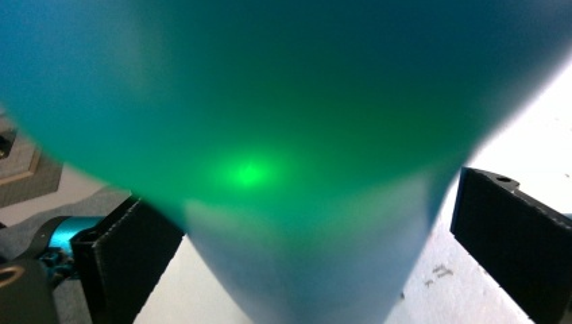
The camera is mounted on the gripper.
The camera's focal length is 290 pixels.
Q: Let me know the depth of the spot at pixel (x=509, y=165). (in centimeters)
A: 18 cm
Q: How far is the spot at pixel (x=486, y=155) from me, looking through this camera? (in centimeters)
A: 19 cm
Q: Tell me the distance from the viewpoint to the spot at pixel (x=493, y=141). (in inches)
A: 8 in
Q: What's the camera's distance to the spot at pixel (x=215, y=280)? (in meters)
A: 0.16 m
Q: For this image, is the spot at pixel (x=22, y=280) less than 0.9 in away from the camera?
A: no
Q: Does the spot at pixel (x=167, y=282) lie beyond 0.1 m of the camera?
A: yes
